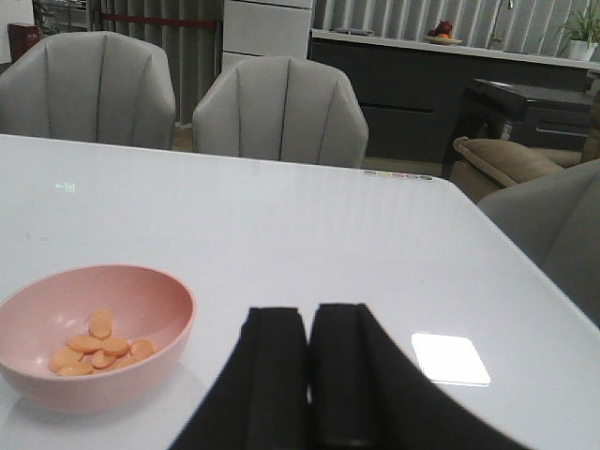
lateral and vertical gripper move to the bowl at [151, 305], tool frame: 13 cm left, then 14 cm down
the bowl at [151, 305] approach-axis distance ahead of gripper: 24 cm
